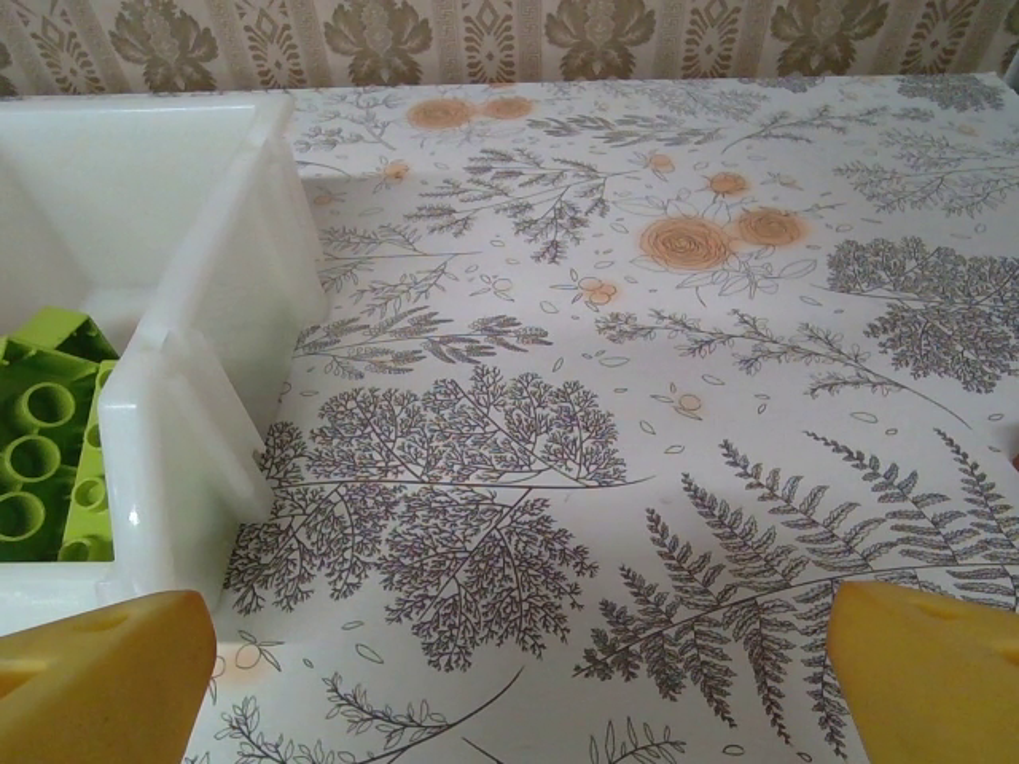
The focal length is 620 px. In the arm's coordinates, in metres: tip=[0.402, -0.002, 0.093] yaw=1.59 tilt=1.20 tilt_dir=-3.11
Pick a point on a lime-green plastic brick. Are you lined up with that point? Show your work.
Lime-green plastic brick: pixel (89, 532)
Going straight down, the gripper lands at: (534, 749)
Error right in the image ~ -0.116 m
Error up in the image ~ 0.047 m
Image right, in the arm's axes = (cos(yaw), sin(yaw)) = (cos(1.59), sin(1.59)) = (-0.019, 1.000)
Image up, in the arm's axes = (-sin(yaw), cos(yaw)) = (-1.000, -0.019)
Move = error right * image right + error up * image up = -0.116 * (-0.019, 1.000) + 0.047 * (-1.000, -0.019) = (-0.045, -0.117) m
Goal = tip + move = (0.402, -0.002) + (-0.045, -0.117) = (0.357, -0.119) m
Distance to move = sqrt((-0.045)**2 + (-0.117)**2) = 0.125 m
Lined up (within 0.02 m)? 0.125 >= 0.02, so no
